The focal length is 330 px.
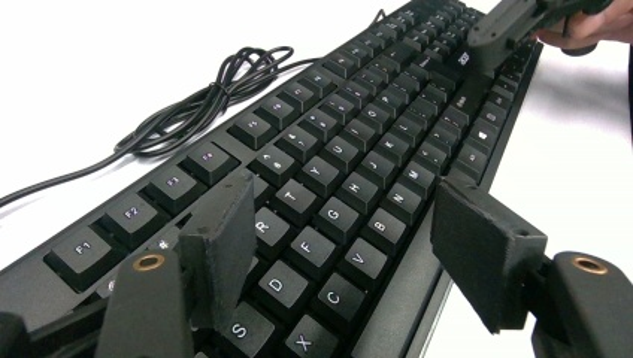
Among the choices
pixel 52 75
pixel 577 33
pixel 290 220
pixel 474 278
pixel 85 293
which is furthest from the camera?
pixel 577 33

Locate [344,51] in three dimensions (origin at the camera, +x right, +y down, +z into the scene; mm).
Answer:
(19, -87, 221)

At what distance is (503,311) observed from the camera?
0.070 meters

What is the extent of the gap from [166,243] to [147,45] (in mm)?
170

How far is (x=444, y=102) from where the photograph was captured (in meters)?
0.210

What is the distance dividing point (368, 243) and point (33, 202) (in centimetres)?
14.4

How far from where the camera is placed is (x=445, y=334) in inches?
5.26

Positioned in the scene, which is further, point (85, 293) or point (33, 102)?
point (33, 102)

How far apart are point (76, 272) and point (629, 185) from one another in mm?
312

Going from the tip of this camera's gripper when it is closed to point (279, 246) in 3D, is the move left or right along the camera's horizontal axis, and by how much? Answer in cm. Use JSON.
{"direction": "left", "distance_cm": 2.4}

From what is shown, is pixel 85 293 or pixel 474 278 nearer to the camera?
pixel 474 278

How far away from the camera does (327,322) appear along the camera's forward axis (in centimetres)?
11.4

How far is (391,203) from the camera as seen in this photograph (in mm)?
149

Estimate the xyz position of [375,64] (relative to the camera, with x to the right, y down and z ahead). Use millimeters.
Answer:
(39, -77, 217)

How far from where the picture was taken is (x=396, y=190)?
15.3cm

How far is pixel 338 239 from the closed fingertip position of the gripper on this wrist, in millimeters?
27

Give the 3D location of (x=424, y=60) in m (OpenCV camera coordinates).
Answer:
(0.079, -0.087, 0.236)

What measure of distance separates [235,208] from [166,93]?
0.489ft

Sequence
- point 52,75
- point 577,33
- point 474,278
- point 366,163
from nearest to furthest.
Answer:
point 474,278, point 366,163, point 52,75, point 577,33

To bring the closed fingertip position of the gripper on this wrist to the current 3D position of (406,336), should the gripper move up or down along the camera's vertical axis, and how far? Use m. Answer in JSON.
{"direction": "down", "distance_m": 0.048}

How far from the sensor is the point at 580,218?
0.627ft

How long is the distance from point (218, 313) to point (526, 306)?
0.066 metres

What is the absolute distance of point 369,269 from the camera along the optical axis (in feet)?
0.413

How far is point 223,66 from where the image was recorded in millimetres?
201

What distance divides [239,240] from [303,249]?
46 mm

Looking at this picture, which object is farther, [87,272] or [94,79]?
[94,79]

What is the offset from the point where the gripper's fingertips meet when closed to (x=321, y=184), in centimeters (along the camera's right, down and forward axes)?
(-0.7, -0.5, 3.2)
